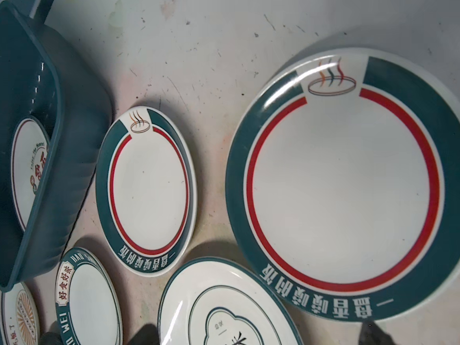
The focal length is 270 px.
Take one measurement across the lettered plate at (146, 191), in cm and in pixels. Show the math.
Physical size ~ 18.0 cm
Edge pixels: (146, 107), (146, 275)
Size in the image = 275 - 107 = 168 px
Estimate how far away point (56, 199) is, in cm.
35.3
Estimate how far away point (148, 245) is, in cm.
32.2
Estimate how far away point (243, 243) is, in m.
0.24
